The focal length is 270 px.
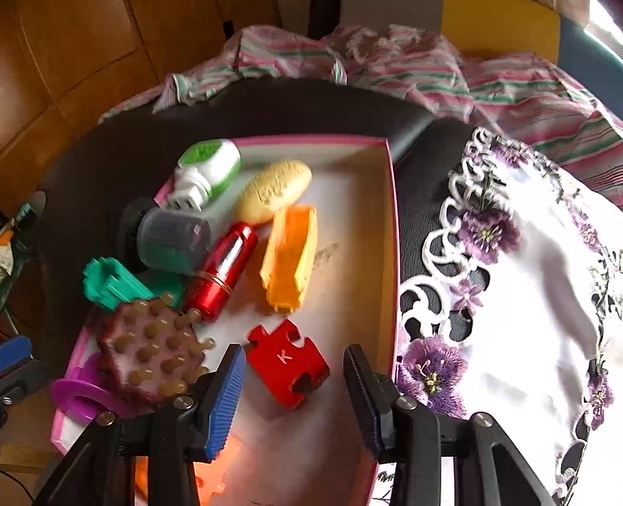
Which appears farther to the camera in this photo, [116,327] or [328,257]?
[328,257]

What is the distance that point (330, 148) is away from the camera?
0.777 feet

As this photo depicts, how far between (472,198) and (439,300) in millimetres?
107

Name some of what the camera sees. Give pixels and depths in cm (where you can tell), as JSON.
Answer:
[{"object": "purple ring", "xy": [76, 397]}, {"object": "pink-rimmed box", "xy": [390, 234], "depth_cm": 16.6}, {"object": "dark jar", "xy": [172, 239], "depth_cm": 15.7}, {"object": "brown studded massager", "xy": [150, 358], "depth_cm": 11.1}, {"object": "red cylinder", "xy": [224, 270], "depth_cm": 16.1}, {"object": "orange-yellow toy", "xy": [291, 257], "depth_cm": 16.5}]

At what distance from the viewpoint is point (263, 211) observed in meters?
0.187

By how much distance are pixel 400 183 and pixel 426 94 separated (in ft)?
1.195

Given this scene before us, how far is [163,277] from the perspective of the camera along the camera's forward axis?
7.19 inches

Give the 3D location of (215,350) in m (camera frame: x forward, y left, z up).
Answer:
(0.150, 0.059, -0.059)

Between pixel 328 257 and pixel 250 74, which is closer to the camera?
pixel 328 257

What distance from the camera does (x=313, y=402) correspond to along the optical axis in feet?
0.423

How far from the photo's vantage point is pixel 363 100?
0.372 meters

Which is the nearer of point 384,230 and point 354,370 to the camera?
point 354,370

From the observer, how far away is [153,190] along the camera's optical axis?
0.277m

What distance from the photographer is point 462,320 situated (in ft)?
0.499

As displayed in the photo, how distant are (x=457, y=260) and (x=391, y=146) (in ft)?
0.544

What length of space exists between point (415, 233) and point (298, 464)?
0.174 m

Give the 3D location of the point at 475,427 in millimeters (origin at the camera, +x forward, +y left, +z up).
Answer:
(58, -51, -51)

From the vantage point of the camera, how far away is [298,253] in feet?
0.543
